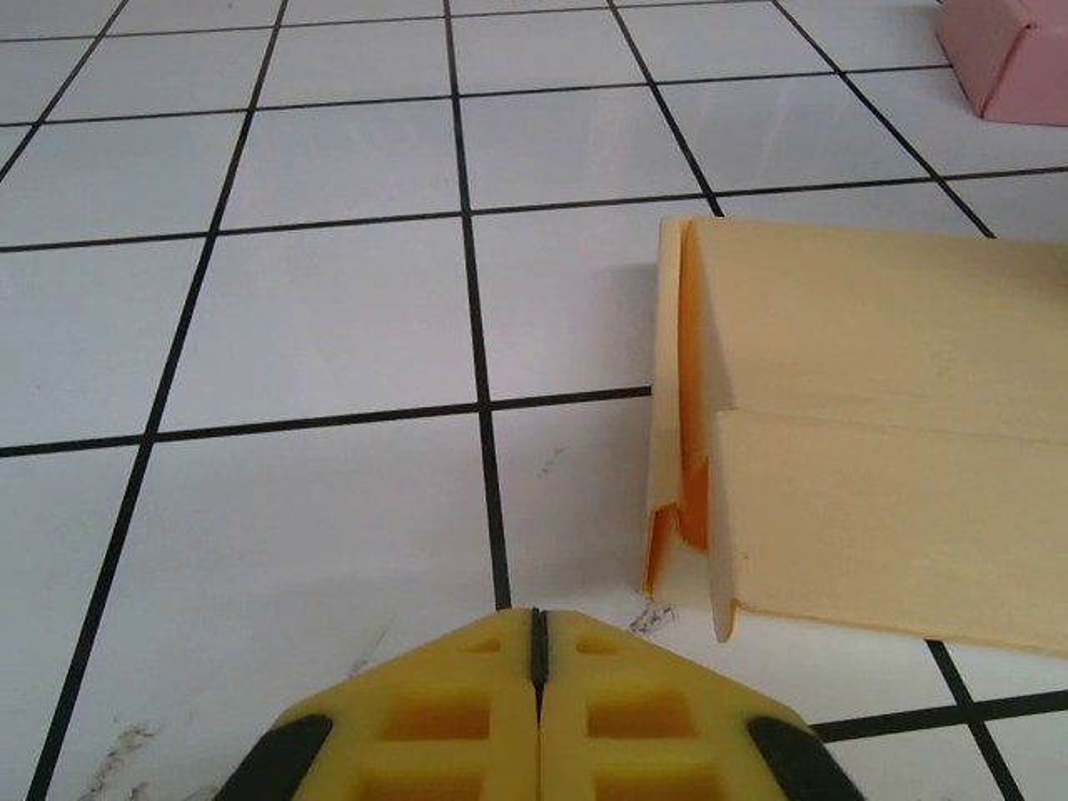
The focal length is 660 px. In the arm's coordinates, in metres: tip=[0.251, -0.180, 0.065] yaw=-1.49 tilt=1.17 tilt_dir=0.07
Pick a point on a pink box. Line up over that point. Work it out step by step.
Pink box: pixel (1007, 45)
Where the gripper would land: (533, 750)
Gap right in the image ~ 0.210 m
Gap up in the image ~ 0.273 m
Image right, in the arm's axes = (cos(yaw), sin(yaw)) = (cos(-1.49), sin(-1.49)) = (0.081, -0.997)
Image up, in the arm's axes = (-sin(yaw), cos(yaw)) = (0.997, 0.081)
Move = gap right * image right + gap up * image up = 0.210 * (0.081, -0.997) + 0.273 * (0.997, 0.081) = (0.289, -0.187) m
Goal = tip + move = (0.251, -0.180) + (0.289, -0.187) = (0.540, -0.367) m
Distance to move = sqrt(0.289**2 + (-0.187)**2) = 0.344 m
Already lined up (within 0.02 m)? 0.344 >= 0.02, so no
